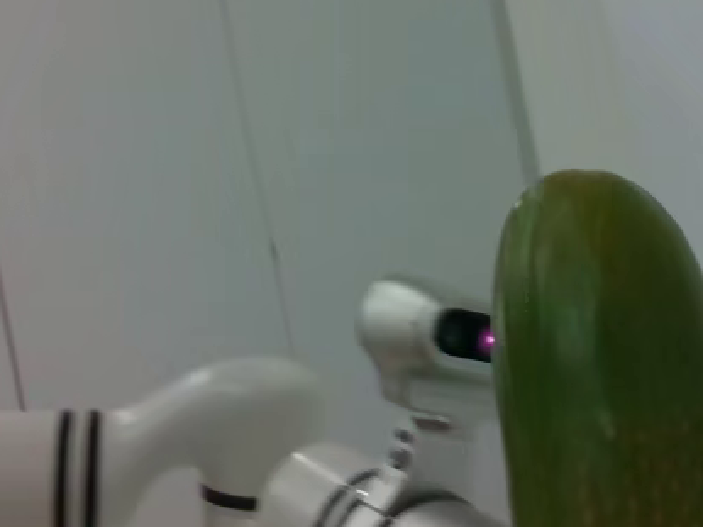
[request] depth from camera for the spot at (138, 95)
(in m) Round it.
[reply] It's about 1.4m away.
[request] please estimate depth for the spot at (170, 109)
(in m) Round it.
[reply] 1.4m or so.
[request] Distance of the spot at (168, 349) relative to the spot at (170, 109) (m)? Round it.
[reply] ~0.3m
[request] I'd like the distance from the camera to the spot at (168, 349). (in m) Round it.
[reply] Roughly 1.4m.
[request] From the viewpoint of this shot, is the spot at (165, 165) under 0.8m away? Yes or no?
[reply] No.
